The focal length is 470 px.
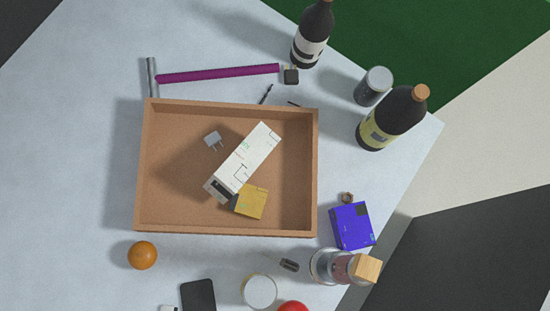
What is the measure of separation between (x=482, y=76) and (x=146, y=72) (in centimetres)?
84.7

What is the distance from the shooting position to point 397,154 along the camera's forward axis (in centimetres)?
119.1

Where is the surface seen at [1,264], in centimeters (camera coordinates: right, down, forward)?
(-59.9, 23.8, 103.6)

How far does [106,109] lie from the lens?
1.14m

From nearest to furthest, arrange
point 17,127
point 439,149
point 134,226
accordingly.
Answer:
point 134,226, point 17,127, point 439,149

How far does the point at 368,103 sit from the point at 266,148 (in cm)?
30.6

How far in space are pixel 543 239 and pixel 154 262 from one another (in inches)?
34.41

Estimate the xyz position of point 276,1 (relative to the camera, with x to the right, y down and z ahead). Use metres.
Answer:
(0.005, -0.481, 1.479)

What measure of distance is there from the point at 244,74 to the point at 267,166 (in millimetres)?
239

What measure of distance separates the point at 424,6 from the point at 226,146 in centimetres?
57.5

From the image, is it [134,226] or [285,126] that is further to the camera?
[285,126]

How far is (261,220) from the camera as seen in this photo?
111.5cm

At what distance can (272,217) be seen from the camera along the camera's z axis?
3.672 ft

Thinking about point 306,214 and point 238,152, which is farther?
point 306,214

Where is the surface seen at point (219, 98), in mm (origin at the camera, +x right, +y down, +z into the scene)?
(-138, -141, 1174)

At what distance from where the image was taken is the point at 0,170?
1080mm

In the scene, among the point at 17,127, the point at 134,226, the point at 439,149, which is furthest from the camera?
the point at 439,149

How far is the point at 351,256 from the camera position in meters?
0.81

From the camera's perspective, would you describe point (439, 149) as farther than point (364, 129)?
Yes

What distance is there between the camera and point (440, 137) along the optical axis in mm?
2158

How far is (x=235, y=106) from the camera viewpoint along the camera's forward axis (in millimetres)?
1095

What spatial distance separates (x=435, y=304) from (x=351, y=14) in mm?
857

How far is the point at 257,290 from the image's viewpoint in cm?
97.5
